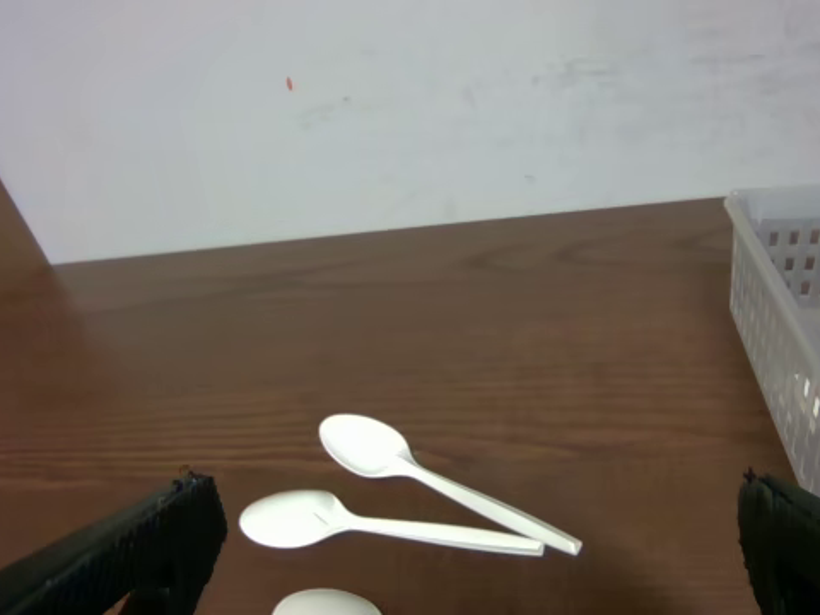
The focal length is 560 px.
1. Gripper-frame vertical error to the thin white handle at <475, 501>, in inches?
5.9 inches down
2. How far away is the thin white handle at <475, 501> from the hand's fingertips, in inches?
8.3 inches
